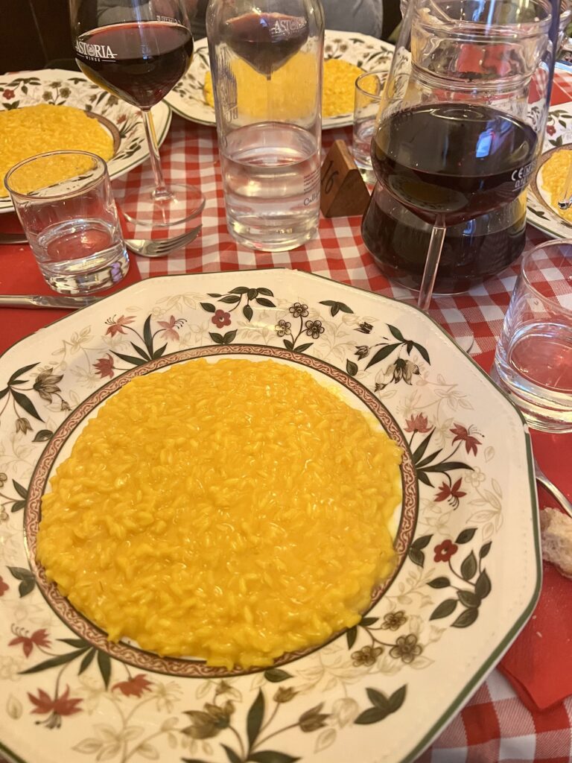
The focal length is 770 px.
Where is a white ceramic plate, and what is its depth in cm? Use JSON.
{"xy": [334, 48], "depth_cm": 81.6}
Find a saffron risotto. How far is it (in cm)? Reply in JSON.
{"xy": [223, 511], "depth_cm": 43.3}
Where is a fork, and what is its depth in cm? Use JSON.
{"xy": [161, 244], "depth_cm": 59.7}
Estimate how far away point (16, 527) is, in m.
0.440
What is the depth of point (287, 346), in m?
0.525
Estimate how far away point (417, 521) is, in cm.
44.0
